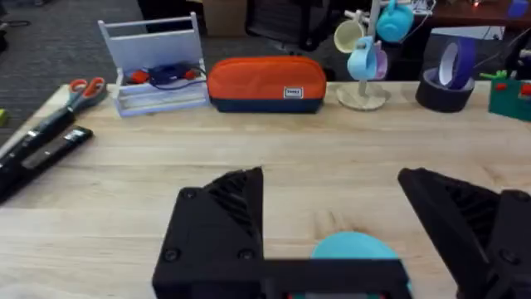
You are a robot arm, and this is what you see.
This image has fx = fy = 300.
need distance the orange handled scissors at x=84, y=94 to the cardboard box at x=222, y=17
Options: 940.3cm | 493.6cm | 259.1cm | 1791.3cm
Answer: 259.1cm
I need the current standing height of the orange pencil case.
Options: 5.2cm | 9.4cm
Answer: 9.4cm
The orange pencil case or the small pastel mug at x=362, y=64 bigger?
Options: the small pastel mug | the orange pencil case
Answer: the orange pencil case
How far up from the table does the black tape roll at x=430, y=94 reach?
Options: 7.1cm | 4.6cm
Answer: 4.6cm
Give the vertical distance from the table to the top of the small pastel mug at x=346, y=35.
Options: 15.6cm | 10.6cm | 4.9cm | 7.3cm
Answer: 15.6cm
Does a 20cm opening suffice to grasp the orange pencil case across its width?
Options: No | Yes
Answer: Yes
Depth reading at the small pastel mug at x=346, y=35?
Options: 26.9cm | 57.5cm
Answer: 57.5cm
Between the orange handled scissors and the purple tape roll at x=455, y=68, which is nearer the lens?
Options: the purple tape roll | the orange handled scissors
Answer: the purple tape roll
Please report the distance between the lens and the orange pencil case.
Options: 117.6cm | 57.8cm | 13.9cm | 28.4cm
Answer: 57.8cm
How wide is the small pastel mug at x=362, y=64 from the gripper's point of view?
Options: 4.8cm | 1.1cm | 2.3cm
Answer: 4.8cm
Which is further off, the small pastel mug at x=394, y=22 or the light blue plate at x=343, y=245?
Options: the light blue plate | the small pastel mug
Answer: the small pastel mug
